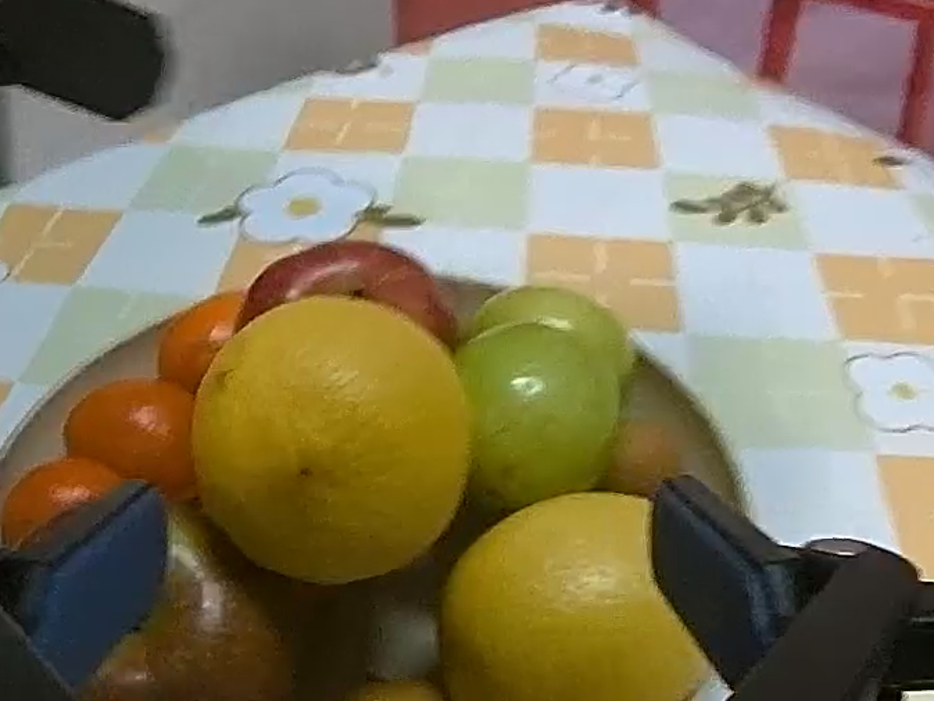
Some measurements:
Q1. Suppose scene points in front of the lens get negative z values. Which object's z is the maximum of the two, the lemon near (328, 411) or the red apple near (351, 267)?
A1. The lemon.

Q2. Adding atmospheric haze in post, where far objects fade toward gray, which of the red apple near (351, 267) or the lemon would keep more of its original color?
A2. The lemon.

Q3. Were the photo printed and hung upside down on a wall, which of the lemon or the red apple near (351, 267) would be seen nearer the ceiling?
A3. The lemon.

Q4. Which side of the green apple near (543, 393) would I tap, left or right as seen in the image, to move it farther from the lemon?
A4. Left.

Q5. Suppose someone at the camera is told the green apple near (543, 393) is leftward of the lemon. Were they told the truth?
A5. No.

